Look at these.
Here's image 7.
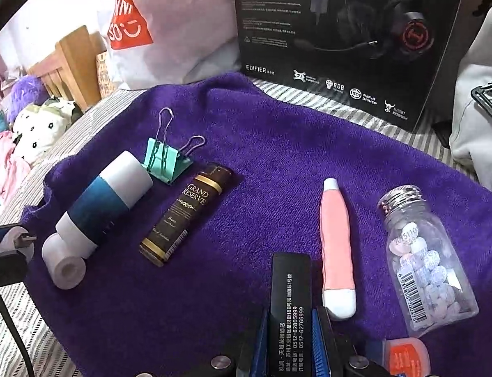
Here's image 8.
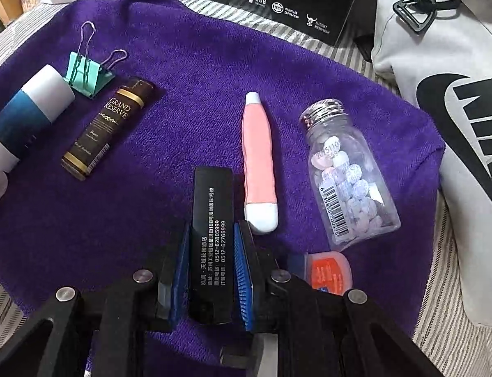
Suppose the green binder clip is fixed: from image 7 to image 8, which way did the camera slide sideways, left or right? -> right
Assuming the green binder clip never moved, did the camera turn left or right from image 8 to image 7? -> left
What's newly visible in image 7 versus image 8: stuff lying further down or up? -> up
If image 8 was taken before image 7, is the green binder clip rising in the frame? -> no
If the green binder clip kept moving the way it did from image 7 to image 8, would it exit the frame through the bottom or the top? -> the top
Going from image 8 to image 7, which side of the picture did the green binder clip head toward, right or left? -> right
